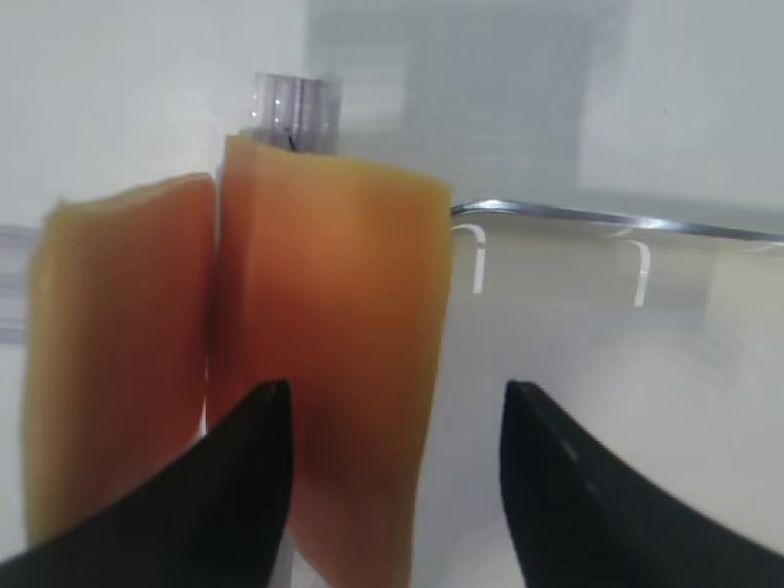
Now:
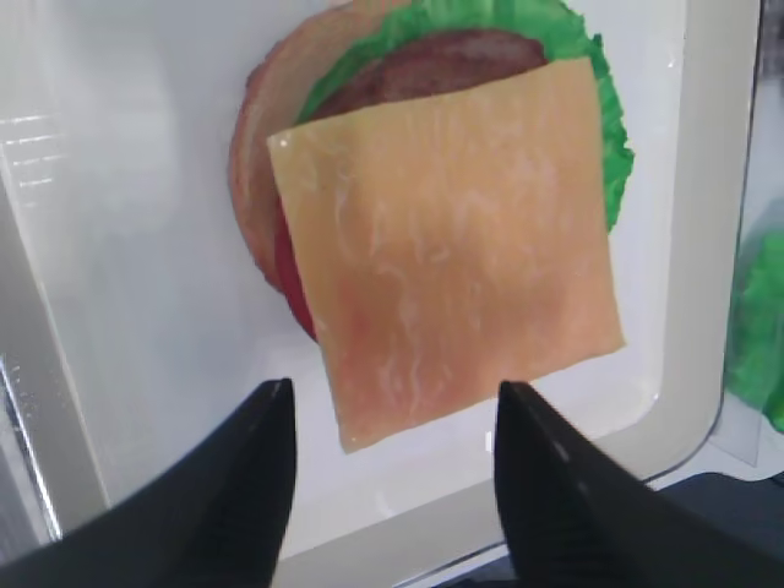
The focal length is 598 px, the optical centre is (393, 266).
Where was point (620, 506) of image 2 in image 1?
on the gripper
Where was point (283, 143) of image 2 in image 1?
out of view
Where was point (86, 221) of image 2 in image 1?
out of view
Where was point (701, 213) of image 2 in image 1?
out of view
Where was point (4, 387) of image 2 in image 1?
out of view
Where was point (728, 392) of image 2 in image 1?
out of view
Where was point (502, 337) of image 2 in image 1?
out of view
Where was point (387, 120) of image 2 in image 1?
out of view
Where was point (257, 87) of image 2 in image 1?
out of view
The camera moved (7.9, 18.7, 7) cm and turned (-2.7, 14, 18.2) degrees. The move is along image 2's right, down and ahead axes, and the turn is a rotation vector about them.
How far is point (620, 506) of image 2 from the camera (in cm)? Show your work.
Match in image 1: it moves with the camera, so can't triangulate
Estimated depth ≈ 7.5 cm
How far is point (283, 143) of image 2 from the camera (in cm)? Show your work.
Match in image 1: out of view, so can't triangulate
Estimated depth ≈ 13.5 cm
